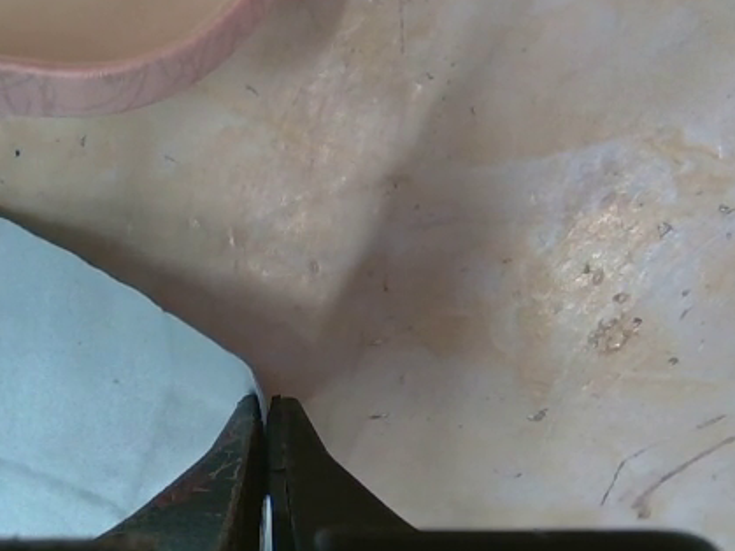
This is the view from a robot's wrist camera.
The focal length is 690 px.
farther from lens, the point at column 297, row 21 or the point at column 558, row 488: The point at column 558, row 488.
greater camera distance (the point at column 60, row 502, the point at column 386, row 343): The point at column 60, row 502.
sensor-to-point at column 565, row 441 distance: 14.7 cm.
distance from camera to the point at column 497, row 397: 14.6 cm.
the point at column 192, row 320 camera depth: 15.1 cm.
